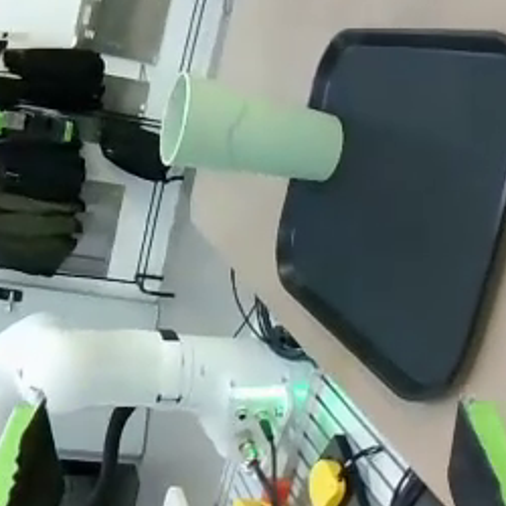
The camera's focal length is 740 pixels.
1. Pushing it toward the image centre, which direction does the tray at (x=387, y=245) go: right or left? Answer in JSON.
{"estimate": "left"}
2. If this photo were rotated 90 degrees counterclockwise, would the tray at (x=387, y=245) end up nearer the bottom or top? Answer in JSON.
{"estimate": "top"}
